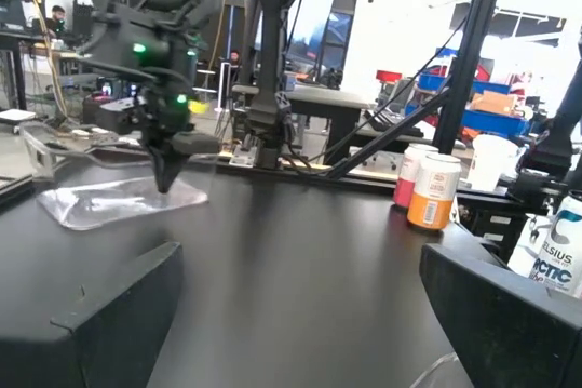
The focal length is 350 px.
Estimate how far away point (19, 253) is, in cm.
40.2
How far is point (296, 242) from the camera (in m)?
0.522
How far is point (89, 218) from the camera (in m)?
0.491
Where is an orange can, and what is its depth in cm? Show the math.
Location: (433, 195)
Edge pixels: (425, 228), (443, 155)
Size in the image = √((443 − 425)² + (228 − 155)²) = 75 px
Physical size ≈ 13.5 cm
Distance from the camera = focal length × physical size / size in the image = 350 × 13.5 / 75 = 63.0 cm
